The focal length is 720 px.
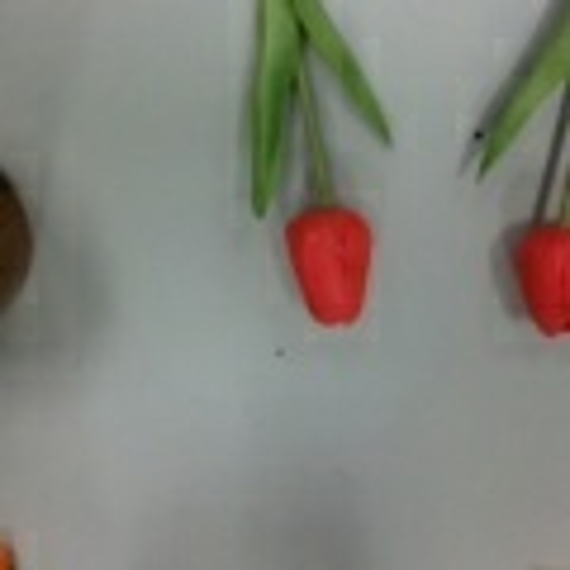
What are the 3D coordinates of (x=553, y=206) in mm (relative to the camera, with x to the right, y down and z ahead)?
(97, -40, 287)

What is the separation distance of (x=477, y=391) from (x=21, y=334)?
0.659 ft

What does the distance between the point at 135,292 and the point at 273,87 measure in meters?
0.11

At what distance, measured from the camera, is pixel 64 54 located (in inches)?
10.61

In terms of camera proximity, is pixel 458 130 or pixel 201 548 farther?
pixel 201 548

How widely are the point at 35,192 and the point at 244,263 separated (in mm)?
87

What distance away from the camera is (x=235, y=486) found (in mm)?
344

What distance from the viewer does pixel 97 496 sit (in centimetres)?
34.8

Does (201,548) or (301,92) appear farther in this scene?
(201,548)

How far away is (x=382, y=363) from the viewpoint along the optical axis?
0.32 metres

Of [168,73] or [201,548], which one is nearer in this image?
[168,73]

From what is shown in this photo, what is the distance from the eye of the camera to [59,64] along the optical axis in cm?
27.1

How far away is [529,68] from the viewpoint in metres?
0.27

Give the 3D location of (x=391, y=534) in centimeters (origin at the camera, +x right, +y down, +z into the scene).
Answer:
(4.1, 11.1, 35.3)

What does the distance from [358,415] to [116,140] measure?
6.17 inches

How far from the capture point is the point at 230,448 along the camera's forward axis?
336 millimetres

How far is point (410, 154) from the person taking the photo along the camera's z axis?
281 millimetres

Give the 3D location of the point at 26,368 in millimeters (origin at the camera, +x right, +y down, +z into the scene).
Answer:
(-124, 27, 321)

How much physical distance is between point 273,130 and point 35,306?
0.431 ft

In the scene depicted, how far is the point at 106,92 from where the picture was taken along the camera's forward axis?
27.4cm

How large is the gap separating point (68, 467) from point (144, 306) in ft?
0.31
